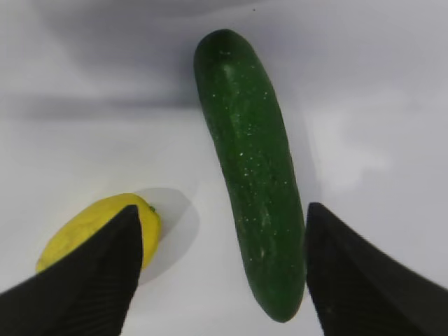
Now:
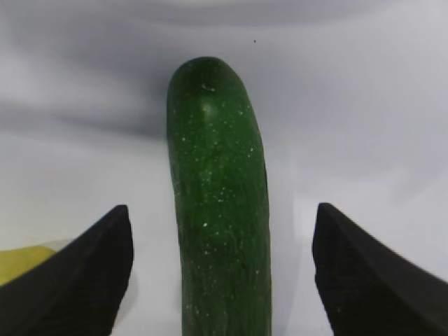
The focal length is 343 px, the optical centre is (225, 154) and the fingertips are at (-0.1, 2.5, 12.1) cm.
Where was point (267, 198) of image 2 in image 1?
[283, 127]
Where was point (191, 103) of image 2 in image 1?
[214, 67]
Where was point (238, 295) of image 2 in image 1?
[275, 200]
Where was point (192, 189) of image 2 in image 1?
[227, 130]
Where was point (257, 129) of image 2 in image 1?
[267, 77]
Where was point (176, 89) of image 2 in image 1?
[200, 60]
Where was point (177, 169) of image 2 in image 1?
[212, 119]
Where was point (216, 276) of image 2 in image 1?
[256, 190]
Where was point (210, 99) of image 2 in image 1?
[228, 60]
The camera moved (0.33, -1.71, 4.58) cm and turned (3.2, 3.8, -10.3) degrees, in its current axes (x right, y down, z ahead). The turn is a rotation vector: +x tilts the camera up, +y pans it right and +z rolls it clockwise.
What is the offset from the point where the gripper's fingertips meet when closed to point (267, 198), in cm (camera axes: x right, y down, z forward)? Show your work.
Match in image 1: (283, 127)
Lens distortion: small
Without the rotation = (283, 127) rotated by (-3.2, -3.8, 10.3) degrees = (262, 155)
Parallax in y = 155 − 198 = -43 px
Pixels from centre = 155 − 154 = 1 px
Depth = (focal length × move down − pixels from centre × move ahead) ÷ parallax = (343 × (-1.71) − 1 × 4.58) ÷ (-43) = (-586.53 − 4.58) ÷ (-43) = -591.11 ÷ (-43) = 13.7 cm
Right of the camera = (x − centre x) × depth ÷ focal length = (267 − 225) × 13.7 ÷ 343 = 1.7 cm
Down from the camera = (y − centre y) × depth ÷ focal length = (198 − 154) × 13.7 ÷ 343 = 1.8 cm
From the fingertips = (right, down, depth) − fingertips = (1.7, 1.8, 13.7) − (-0.1, 2.5, 12.1) = (1.8, -0.7, 1.6) cm
Between the fingers? no
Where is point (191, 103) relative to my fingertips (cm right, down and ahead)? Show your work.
Match in image 1: (214, 67)
Lens distortion: small
Without the rotation = (214, 67) rotated by (-3.2, -3.8, 10.3) degrees = (205, 84)
Parallax in y = 84 − 103 = -19 px
Pixels from centre = 84 − 154 = -70 px
Depth = (focal length × move down − pixels from centre × move ahead) ÷ parallax = (343 × (-1.71) − (-70) × 4.58) ÷ (-19) = (-586.53 − (-320.6)) ÷ (-19) = -265.93 ÷ (-19) = 14.0 cm
Right of the camera = (x − centre x) × depth ÷ focal length = (191 − 225) × 14.0 ÷ 343 = -1.4 cm
Down from the camera = (y − centre y) × depth ÷ focal length = (103 − 154) × 14.0 ÷ 343 = -2.1 cm
From the fingertips = (right, down, depth) − fingertips = (-1.4, -2.1, 14.0) − (-0.1, 2.5, 12.1) = (-1.3, -4.6, 1.9) cm
Between the fingers? no
